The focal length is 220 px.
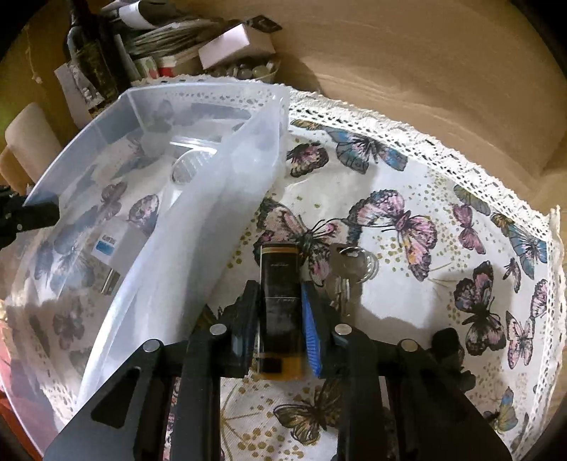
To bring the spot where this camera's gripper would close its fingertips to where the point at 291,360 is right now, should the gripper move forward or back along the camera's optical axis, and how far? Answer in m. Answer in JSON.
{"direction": "back", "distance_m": 0.033}

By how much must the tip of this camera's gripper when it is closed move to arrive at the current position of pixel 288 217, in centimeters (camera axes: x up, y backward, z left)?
(4.9, -2.2, -0.6)

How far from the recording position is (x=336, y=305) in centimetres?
12.1

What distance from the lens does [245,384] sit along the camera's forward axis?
98 mm

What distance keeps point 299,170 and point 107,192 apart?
0.19 metres

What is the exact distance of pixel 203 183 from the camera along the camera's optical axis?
0.263 feet

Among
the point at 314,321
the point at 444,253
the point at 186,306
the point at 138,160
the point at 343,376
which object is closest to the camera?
the point at 343,376

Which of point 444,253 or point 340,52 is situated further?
point 340,52

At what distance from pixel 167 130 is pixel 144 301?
173 mm

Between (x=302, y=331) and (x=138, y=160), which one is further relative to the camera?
(x=138, y=160)

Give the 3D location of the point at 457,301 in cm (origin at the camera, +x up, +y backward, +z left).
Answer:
(-4.9, -11.5, -13.2)

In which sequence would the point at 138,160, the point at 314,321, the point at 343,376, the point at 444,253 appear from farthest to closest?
the point at 138,160 > the point at 444,253 > the point at 314,321 > the point at 343,376

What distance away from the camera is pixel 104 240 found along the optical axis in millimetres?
97

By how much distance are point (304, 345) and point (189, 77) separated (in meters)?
0.29

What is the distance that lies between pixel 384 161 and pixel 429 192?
5.2 cm

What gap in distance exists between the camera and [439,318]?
11.1 centimetres

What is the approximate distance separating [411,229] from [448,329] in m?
0.08

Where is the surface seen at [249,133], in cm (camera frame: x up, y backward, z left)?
(5.0, -9.9, 1.4)

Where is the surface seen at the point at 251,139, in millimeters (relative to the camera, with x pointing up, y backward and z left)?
(49, -104, 14)

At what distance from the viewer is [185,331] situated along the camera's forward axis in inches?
4.18

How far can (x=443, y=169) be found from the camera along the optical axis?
172 mm

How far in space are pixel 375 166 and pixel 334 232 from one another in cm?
8.6

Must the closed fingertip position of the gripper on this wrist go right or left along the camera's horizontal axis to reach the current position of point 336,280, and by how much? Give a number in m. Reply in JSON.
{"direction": "right", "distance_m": 0.034}

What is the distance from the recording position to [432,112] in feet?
0.64

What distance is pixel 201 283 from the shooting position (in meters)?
0.11

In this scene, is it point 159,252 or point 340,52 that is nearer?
point 159,252

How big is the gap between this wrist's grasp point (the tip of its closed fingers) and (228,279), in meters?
0.03
